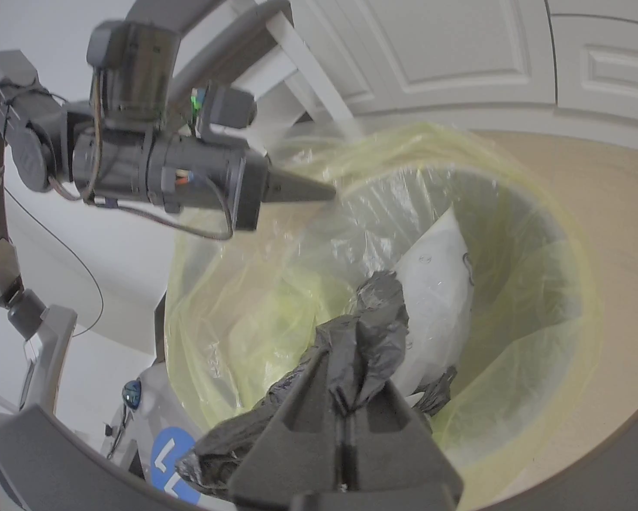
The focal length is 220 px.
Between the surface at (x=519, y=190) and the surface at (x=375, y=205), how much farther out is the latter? by 86 mm
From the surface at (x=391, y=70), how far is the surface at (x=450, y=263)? Around 540 mm.
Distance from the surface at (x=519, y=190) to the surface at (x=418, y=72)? I get 473 mm.
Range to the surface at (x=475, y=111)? The surface at (x=475, y=111) sits about 381 mm away.
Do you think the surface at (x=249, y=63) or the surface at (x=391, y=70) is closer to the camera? the surface at (x=249, y=63)
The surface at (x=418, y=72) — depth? Estimated at 379 mm.
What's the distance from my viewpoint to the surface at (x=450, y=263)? It's about 130 mm away.
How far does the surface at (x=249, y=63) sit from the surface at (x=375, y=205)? It comes to 234 mm.
